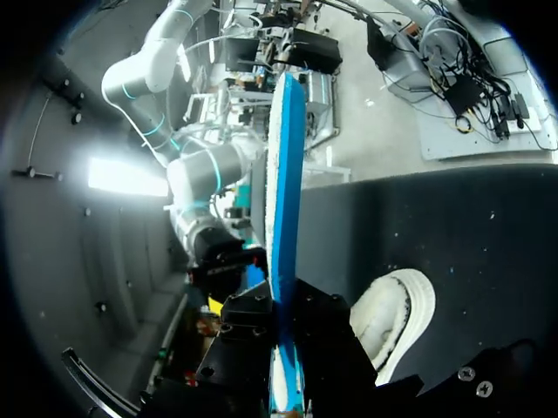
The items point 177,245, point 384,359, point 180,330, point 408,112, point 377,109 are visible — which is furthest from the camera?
point 177,245

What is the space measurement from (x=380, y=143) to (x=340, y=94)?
0.852 m

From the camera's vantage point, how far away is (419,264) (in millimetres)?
158

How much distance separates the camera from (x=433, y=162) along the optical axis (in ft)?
2.271

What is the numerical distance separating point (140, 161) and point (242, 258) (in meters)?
4.263

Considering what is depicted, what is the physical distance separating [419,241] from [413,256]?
1.9cm

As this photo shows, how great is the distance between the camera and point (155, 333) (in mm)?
2578

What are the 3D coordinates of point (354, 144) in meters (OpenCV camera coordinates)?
(0.566, -0.606, 1.400)

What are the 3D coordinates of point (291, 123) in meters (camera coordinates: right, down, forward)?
(0.002, -0.036, 0.066)

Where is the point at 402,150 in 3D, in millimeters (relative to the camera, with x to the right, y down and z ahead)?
(696, -398, 907)

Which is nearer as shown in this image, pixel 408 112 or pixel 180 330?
pixel 408 112

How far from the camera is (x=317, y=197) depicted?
16.76 inches

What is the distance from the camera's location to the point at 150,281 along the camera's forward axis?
3561mm

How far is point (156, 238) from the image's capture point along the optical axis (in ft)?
13.656

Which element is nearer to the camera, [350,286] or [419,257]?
[419,257]

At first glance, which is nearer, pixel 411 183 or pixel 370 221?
pixel 411 183

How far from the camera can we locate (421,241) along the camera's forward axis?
0.158m

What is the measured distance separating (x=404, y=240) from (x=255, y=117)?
434.4 centimetres

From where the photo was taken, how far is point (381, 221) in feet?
0.738

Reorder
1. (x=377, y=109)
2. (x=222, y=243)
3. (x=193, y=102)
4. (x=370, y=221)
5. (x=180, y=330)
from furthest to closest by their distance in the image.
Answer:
1. (x=180, y=330)
2. (x=193, y=102)
3. (x=377, y=109)
4. (x=222, y=243)
5. (x=370, y=221)

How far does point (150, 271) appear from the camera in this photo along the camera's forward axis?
3.643 metres

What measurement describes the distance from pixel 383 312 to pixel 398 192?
0.146 meters

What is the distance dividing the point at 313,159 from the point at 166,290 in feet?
16.955
